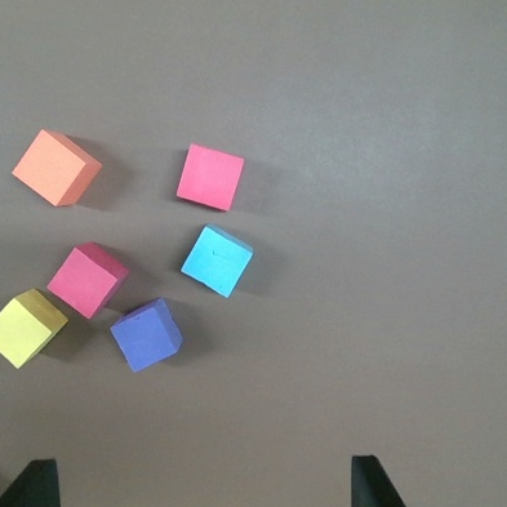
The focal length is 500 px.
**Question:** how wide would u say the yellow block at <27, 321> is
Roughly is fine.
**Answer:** The real width of the yellow block at <27, 321> is roughly 0.08 m.

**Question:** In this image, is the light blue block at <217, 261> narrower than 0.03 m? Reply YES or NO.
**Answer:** NO

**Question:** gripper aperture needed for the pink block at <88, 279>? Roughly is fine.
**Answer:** The pink block at <88, 279> is roughly 0.06 m across.

